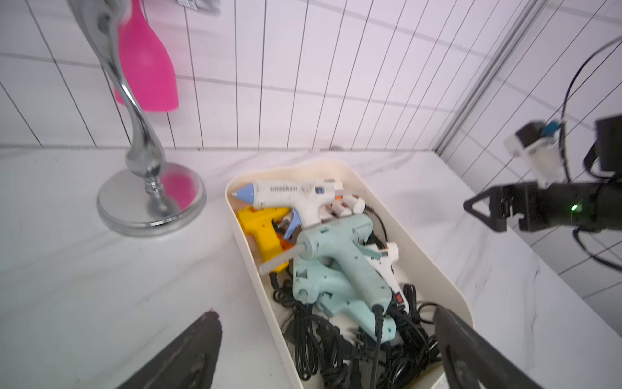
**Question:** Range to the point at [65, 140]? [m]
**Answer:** 0.375 metres

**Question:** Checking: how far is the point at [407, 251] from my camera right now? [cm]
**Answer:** 35.7 centimetres

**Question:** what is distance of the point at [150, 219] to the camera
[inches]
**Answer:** 12.9 inches

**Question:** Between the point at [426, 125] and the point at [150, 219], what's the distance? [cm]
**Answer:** 79.9 centimetres

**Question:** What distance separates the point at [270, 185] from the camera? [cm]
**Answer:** 33.6 centimetres

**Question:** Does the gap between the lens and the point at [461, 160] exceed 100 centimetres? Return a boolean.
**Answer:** False

